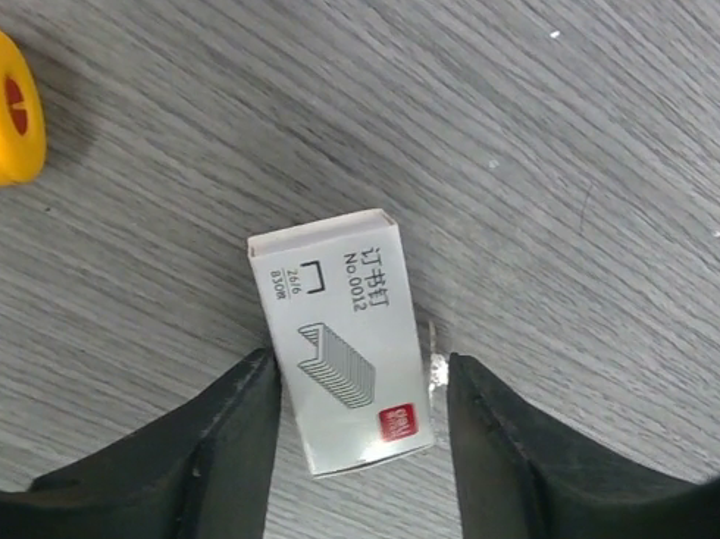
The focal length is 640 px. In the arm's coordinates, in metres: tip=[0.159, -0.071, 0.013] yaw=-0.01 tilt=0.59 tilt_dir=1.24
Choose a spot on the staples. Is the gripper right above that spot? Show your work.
Staples: pixel (337, 313)
Going straight down, the gripper lands at: (358, 370)
Error right in the image ≈ -0.006 m
Error up in the image ≈ 0.019 m
Image right, in the arm's axes = (cos(yaw), sin(yaw)) = (cos(-0.01), sin(-0.01)) = (1.000, -0.010)
Image up, in the arm's axes = (-sin(yaw), cos(yaw)) = (0.010, 1.000)
Move = error right * image right + error up * image up = -0.006 * (1.000, -0.010) + 0.019 * (0.010, 1.000) = (-0.006, 0.019) m
Target = tip + move = (0.159, -0.071) + (-0.006, 0.019) = (0.153, -0.052) m
Length of the move = sqrt((-0.006)^2 + 0.019^2) = 0.01992 m
Lined up (within 0.02 m)? 0.01992 < 0.02, so yes
